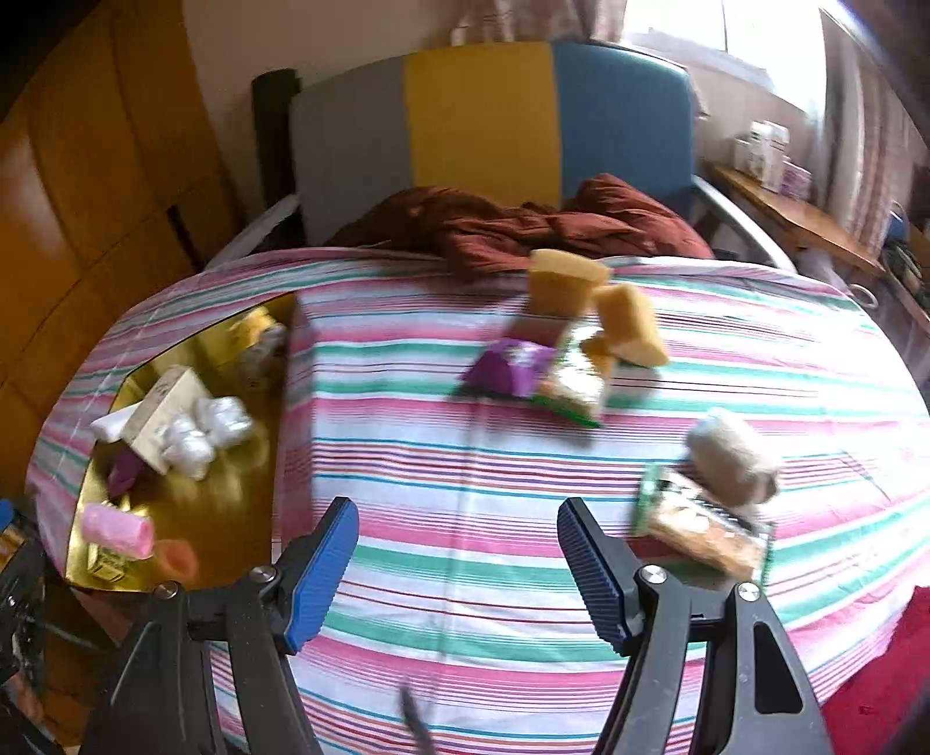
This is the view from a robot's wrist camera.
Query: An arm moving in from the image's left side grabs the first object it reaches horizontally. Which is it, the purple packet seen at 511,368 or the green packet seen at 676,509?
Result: the purple packet
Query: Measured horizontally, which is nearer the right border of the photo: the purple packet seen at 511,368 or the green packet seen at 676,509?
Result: the green packet
